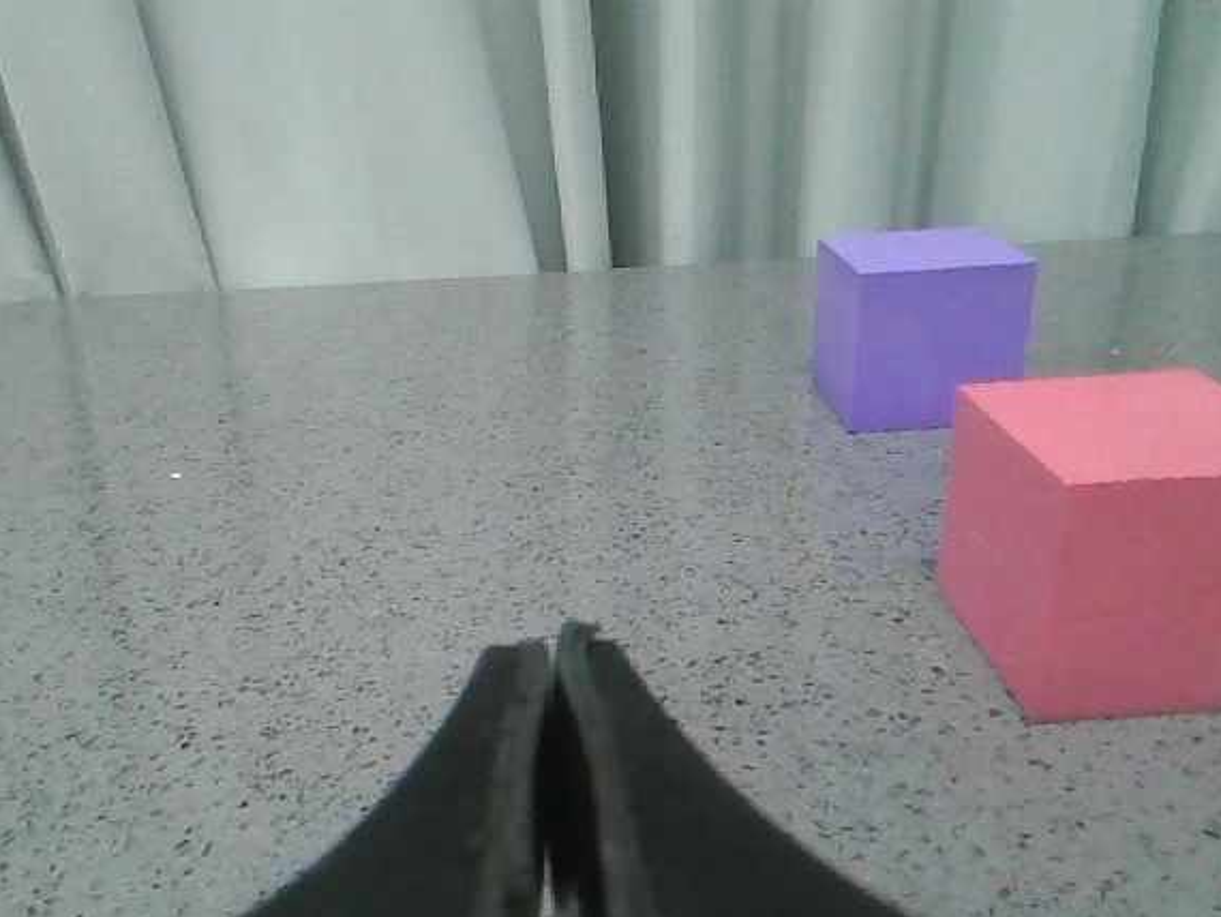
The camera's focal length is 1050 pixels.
If the items were numbered upward starting from the bottom of the picture, which of the purple cube at (x=922, y=311) or the pinkish-red cube at (x=1084, y=562) gets the larger number?
The purple cube
If the pinkish-red cube at (x=1084, y=562) were pushed a little toward the right edge of the frame, would it get farther from the centre?
Yes
If the camera fired its flash, would the pinkish-red cube at (x=1084, y=562) catch less of that light than the purple cube at (x=922, y=311)?
No
If an object sitting exactly at the photo's centre swapped places with the purple cube at (x=922, y=311), which way would the purple cube at (x=922, y=311) move, left or right?
Left
